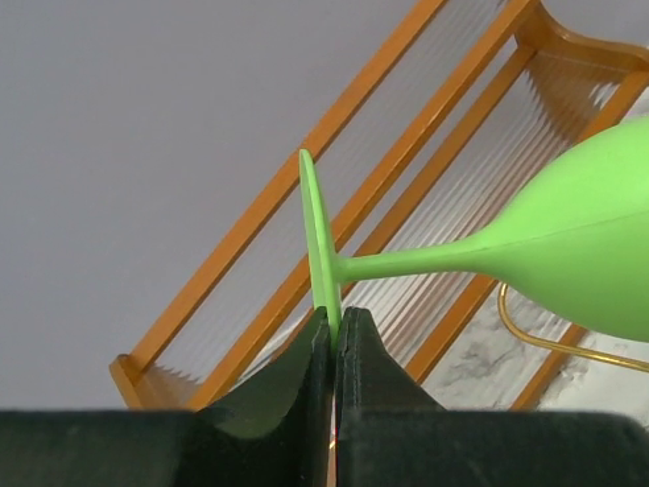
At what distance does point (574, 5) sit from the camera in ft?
1.88

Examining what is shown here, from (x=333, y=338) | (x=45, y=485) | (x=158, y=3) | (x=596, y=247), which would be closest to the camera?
(x=45, y=485)

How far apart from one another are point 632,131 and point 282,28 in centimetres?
38.5

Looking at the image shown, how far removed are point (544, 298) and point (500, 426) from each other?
139 millimetres

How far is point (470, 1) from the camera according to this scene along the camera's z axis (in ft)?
1.58

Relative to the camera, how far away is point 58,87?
0.44 metres

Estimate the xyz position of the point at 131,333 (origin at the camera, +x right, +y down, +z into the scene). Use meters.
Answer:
(-0.233, 0.109, 0.643)

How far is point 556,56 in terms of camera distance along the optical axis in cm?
51.4

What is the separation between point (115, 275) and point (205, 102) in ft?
0.73

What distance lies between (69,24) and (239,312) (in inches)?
10.21

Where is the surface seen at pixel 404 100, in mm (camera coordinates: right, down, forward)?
(81, -144, 522)

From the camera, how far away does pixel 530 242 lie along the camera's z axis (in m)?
0.15

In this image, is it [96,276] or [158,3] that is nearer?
[158,3]

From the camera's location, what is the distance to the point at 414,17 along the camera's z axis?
0.44 metres

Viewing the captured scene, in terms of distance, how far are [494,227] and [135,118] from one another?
40.4 cm

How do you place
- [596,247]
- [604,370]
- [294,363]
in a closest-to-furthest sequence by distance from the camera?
1. [294,363]
2. [596,247]
3. [604,370]

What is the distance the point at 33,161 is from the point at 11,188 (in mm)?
34

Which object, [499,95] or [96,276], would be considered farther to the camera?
[96,276]

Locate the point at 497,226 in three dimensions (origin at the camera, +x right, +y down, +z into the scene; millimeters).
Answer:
(56, -5, 162)

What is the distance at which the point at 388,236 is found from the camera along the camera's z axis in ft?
1.69

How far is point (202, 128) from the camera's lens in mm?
511

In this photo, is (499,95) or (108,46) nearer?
(108,46)

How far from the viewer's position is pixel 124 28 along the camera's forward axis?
0.43 meters
